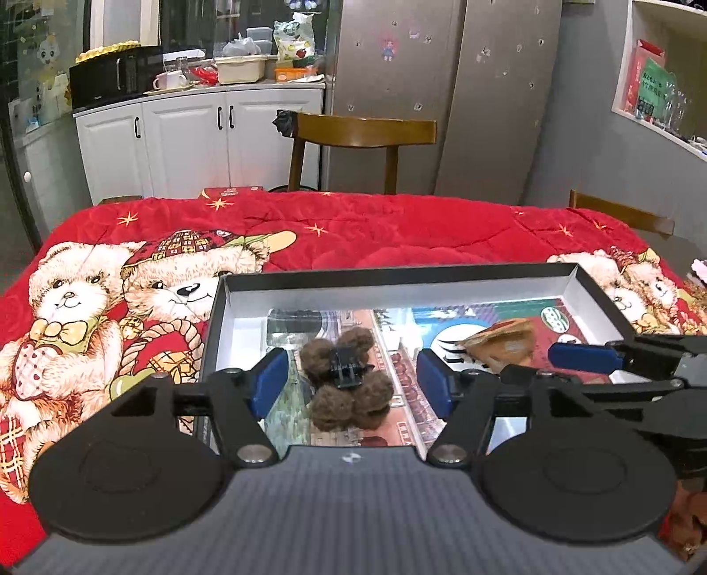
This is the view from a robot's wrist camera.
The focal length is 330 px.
<question>How far into the scene is the spot at pixel x=508, y=184, counting from the camera (cm)? Roughly is fine. Leave out the unit.</question>
<answer>137</answer>
<question>How far back from the spot at pixel x=386, y=355 is the spot at pixel x=210, y=113 along the optical axis (cm)? Roughly is fine. Leave out the unit.</question>
<answer>109</answer>
<question>Range to the spot at pixel x=593, y=230 (cm)? Roughly is fine. Leave out the unit.</question>
<answer>41</answer>
<question>Which one is closer up, the spot at pixel x=449, y=31 or the spot at pixel x=337, y=277?</question>
<answer>spot at pixel x=337, y=277</answer>
<question>Looking at this photo, what's the depth of the spot at pixel x=553, y=127 (cm)? Roughly is fine. Leave out the unit.</question>
<answer>118</answer>
<question>Compute the norm of the vector from the spot at pixel x=386, y=355 to the spot at pixel x=449, y=31. Report lengths in cm. Roughly is fine. Leave out the unit.</question>
<answer>124</answer>
